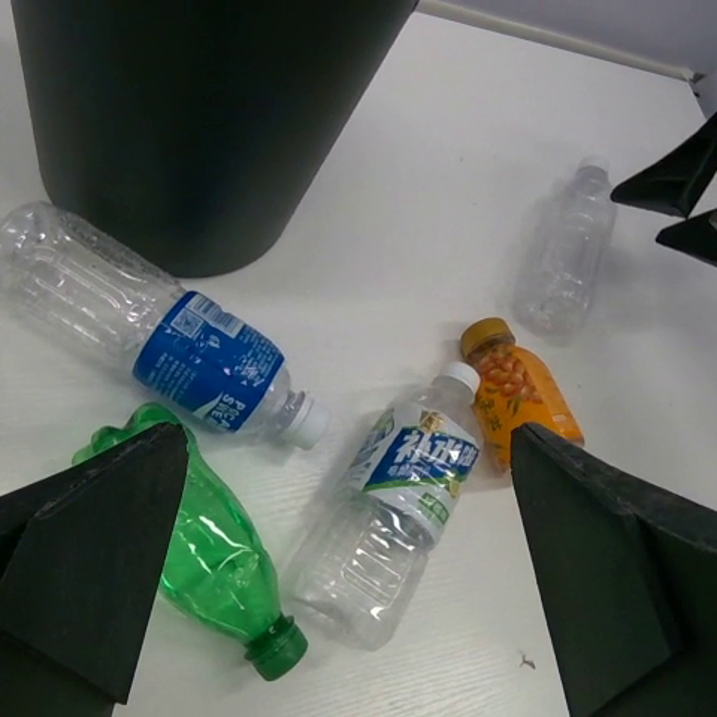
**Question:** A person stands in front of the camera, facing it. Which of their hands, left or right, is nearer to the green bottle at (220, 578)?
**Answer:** right

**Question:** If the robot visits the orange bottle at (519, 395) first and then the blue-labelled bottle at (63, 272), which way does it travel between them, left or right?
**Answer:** left

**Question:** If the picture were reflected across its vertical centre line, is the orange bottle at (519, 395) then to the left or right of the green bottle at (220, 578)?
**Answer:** left

